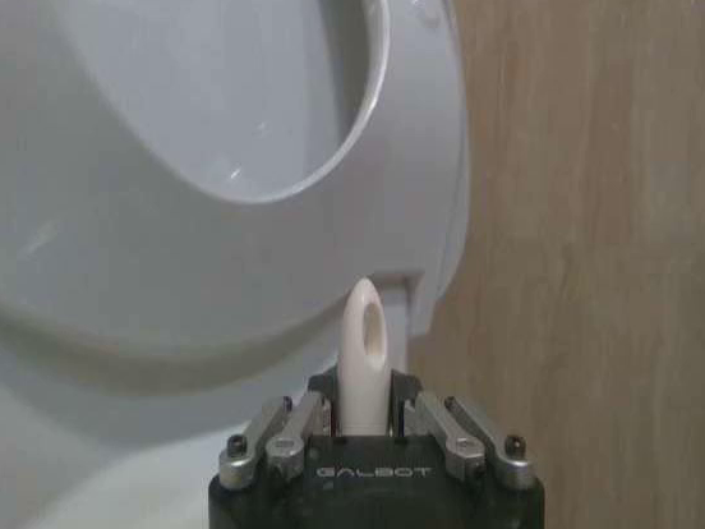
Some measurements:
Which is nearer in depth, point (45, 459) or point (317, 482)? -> Point (317, 482), I think.
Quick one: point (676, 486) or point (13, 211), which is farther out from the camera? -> Point (676, 486) is further.
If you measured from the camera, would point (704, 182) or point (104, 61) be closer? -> Point (104, 61) is nearer.
